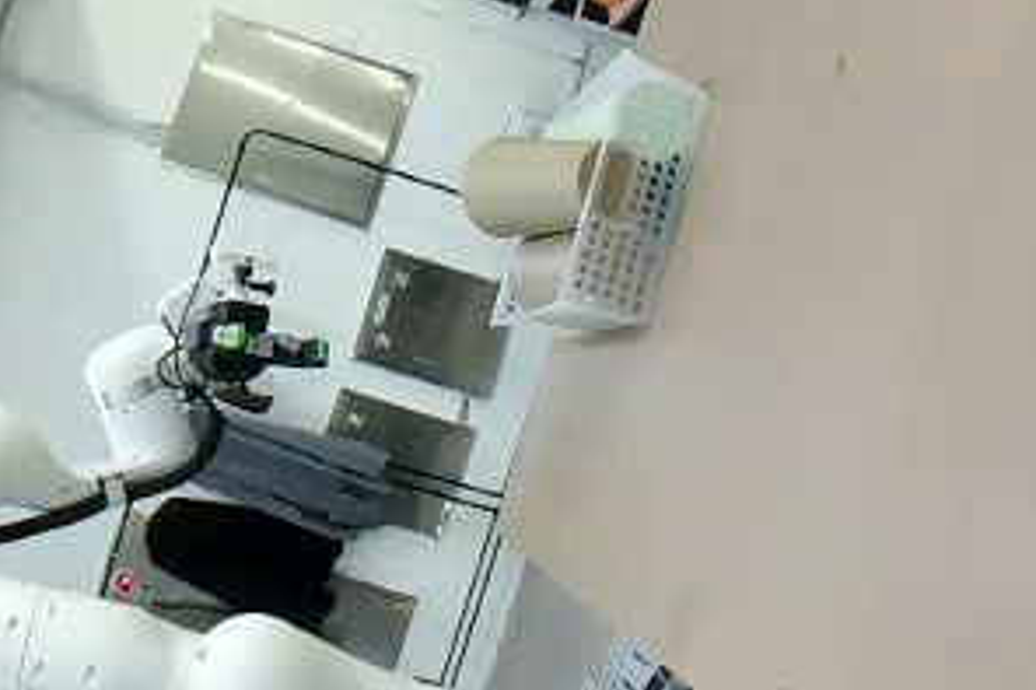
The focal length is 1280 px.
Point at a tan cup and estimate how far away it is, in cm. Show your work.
Location: (519, 187)
Edges: (547, 141), (547, 232)
Apparent size = 232 − 141 = 91 px
Physical size ≈ 7.2 cm
Depth = focal length × physical size ÷ apparent size = 1280 × 7.2 ÷ 91 = 101.3 cm
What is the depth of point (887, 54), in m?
0.629
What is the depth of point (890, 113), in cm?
60.7
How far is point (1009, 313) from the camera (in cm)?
44.8
